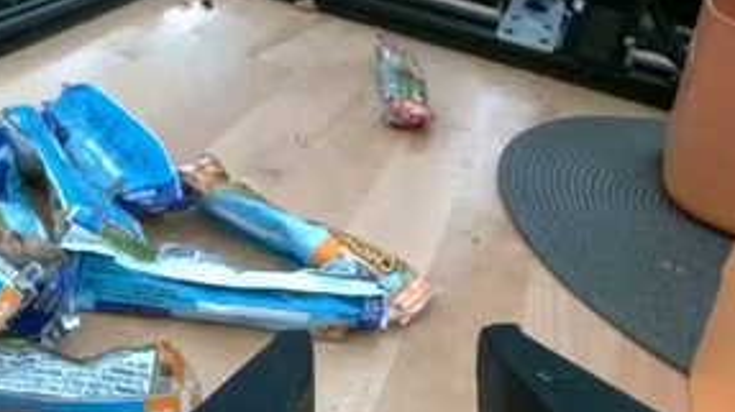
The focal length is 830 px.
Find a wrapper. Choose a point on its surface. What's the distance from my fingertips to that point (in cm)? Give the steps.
Where the fingertips would meet: pixel (391, 354), depth ~ 11.0 cm
Wrapper: pixel (298, 239), depth ~ 36.4 cm
Ahead = object depth - fingertip depth = 36.4 - 11.0 = 25.4 cm
Right of the fingertips ~ -1.7 cm
Down from the fingertips ~ -0.6 cm
Total distance = sqrt(ahead**2 + right**2 + down**2) = sqrt(25.4**2 + (-1.7)**2 + (-0.6)**2) = 25.5 cm
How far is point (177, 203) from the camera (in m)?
0.381
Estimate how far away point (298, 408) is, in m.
0.083
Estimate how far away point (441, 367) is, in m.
0.335
